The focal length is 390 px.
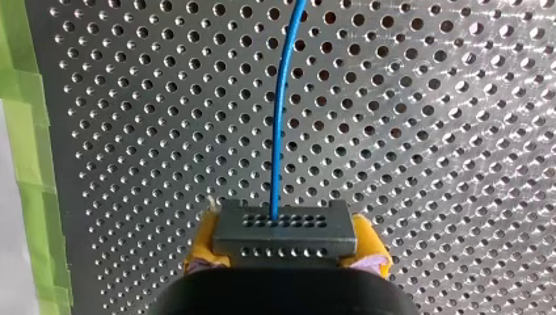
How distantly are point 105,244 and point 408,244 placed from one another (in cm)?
29.2

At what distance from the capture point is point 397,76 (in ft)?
0.954

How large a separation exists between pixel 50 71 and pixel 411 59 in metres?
0.285

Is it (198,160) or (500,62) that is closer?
(500,62)

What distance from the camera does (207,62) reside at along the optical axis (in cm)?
30.5

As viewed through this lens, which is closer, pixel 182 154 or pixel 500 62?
pixel 500 62

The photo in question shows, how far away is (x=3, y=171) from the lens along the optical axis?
1.234 feet

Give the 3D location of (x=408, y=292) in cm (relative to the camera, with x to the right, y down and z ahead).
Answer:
(12.1, 11.6, 37.3)

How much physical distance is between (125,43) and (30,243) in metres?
0.243

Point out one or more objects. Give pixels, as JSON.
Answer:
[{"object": "blue cable", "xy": [281, 118]}, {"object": "grey connector", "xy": [282, 232]}]

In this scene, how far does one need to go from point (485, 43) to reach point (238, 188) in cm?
22.1

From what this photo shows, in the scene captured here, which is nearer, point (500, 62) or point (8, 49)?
point (500, 62)

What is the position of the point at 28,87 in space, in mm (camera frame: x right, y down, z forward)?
(-212, -68, 334)

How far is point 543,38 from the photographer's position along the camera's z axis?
0.880ft

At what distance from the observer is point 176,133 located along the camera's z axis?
338 millimetres

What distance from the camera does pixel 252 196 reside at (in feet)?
1.159

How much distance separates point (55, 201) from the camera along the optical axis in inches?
15.02

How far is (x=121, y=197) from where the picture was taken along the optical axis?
36.9 cm
